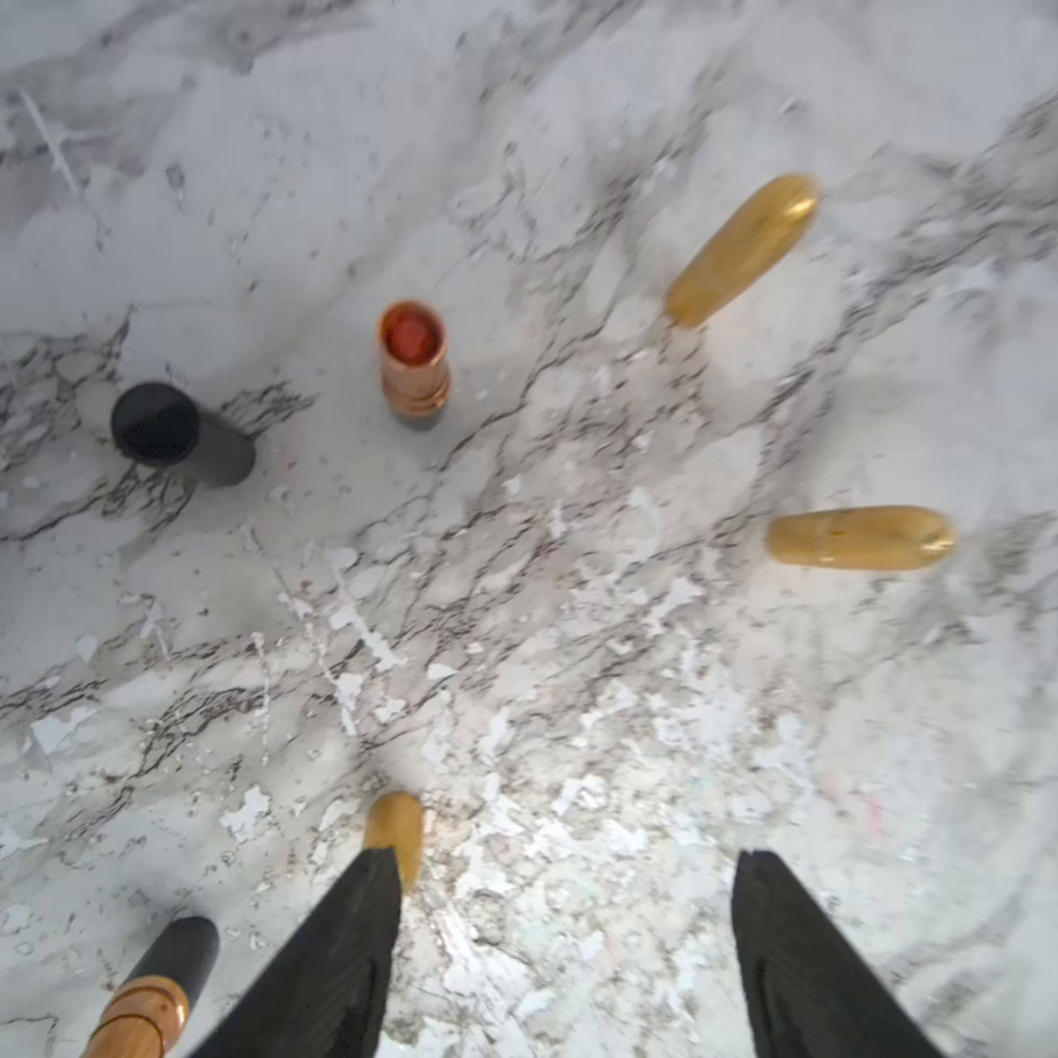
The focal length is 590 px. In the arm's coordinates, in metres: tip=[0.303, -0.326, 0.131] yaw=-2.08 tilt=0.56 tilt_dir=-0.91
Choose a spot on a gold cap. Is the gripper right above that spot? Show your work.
Gold cap: at (395, 823)
Going straight down, the gripper lands at: (482, 710)
Gap right in the picture ≈ -0.029 m
Gap up in the picture ≈ -0.029 m
Picture right, in the arm's axes = (cos(yaw), sin(yaw)) = (cos(-2.08), sin(-2.08)) = (-0.487, -0.873)
Picture up, in the arm's axes = (-sin(yaw), cos(yaw)) = (0.873, -0.487)
Move = gap right * picture right + gap up * picture up = -0.029 * (-0.487, -0.873) + (-0.029) * (0.873, -0.487) = (-0.011, 0.039) m
Target = tip + move = (0.303, -0.326) + (-0.011, 0.039) = (0.292, -0.287) m
Length of the move = sqrt((-0.011)^2 + 0.039^2) = 0.041 m
Lined up (within 0.02 m)? 0.041 >= 0.02, so no
